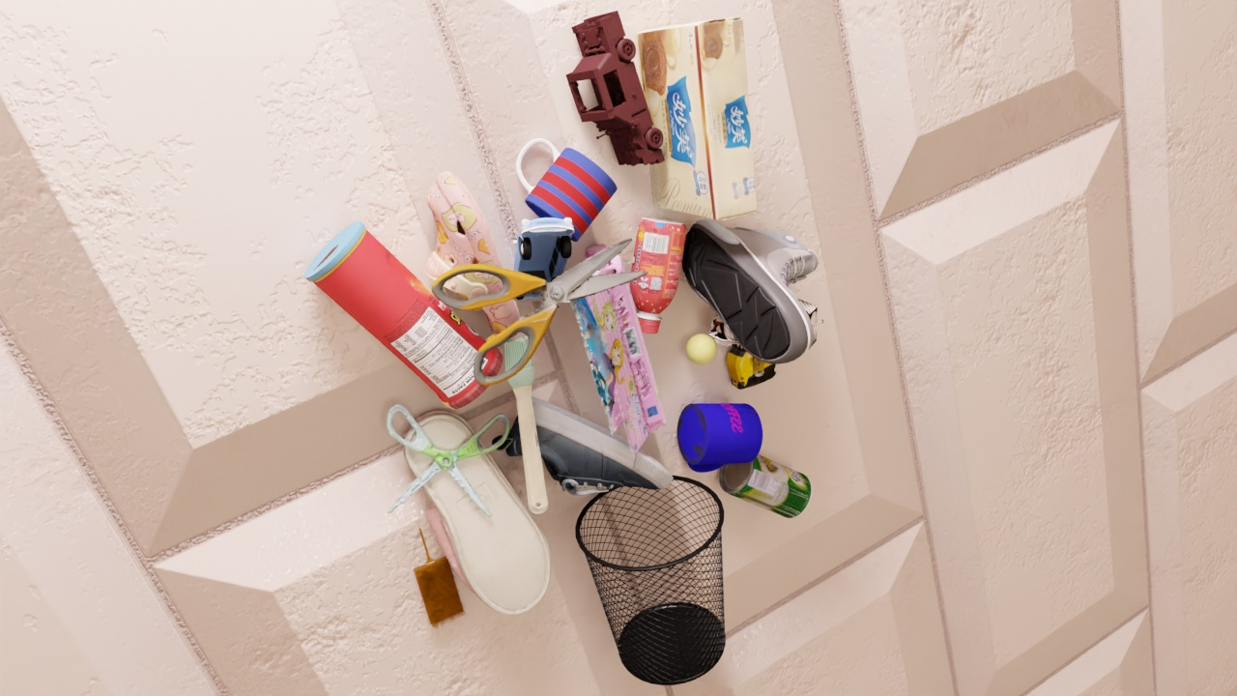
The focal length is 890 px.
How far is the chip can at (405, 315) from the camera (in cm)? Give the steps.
Opposite edges: (327, 243), (482, 392)
Real size across the view: about 23.1 cm
Size in pixels = sqrt((482 - 327)^2 + (392 - 243)^2) = 215 px
Depth = focal length * real size / size in pixels = 890 * 23.1 / 215 = 95.6 cm
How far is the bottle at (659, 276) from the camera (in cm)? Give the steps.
Opposite edges: (663, 220), (646, 333)
Real size across the view: about 13.9 cm
Size in pixels = sqrt((663 - 646)^2 + (333 - 220)^2) = 114 px
Depth = focal length * real size / size in pixels = 890 * 13.9 / 114 = 108.5 cm
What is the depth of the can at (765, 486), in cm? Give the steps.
Opposite edges: (719, 468), (807, 504)
Real size across the view: about 13.2 cm
Size in pixels = sqrt((807 - 719)^2 + (504 - 468)^2) = 95 px
Depth = focal length * real size / size in pixels = 890 * 13.2 / 95 = 123.7 cm
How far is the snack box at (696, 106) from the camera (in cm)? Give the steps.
Opposite edges: (688, 24), (706, 217)
Real size across the view: about 21.9 cm
Size in pixels = sqrt((706 - 688)^2 + (217 - 24)^2) = 194 px
Depth = focal length * real size / size in pixels = 890 * 21.9 / 194 = 100.5 cm
